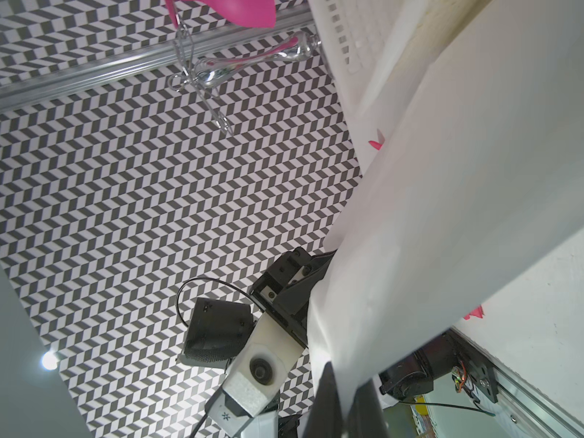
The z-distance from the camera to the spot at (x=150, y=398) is 75.3 centimetres.
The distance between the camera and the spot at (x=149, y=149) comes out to 67.6 centimetres.
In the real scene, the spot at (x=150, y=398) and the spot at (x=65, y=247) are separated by 45.7 centimetres, point to point.
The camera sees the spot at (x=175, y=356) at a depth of 74.2 centimetres.
